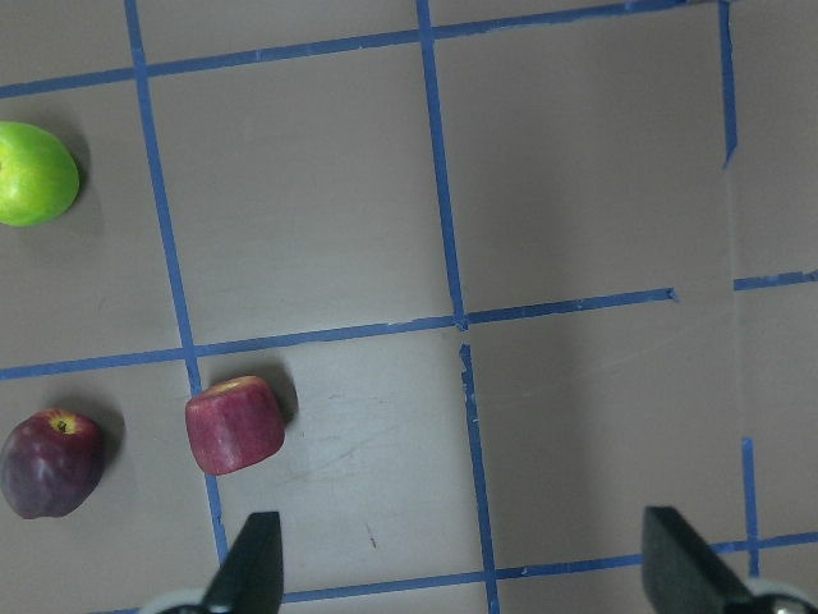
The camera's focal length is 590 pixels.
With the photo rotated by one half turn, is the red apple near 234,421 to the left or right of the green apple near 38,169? left
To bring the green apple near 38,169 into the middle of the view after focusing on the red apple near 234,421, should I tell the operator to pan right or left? left
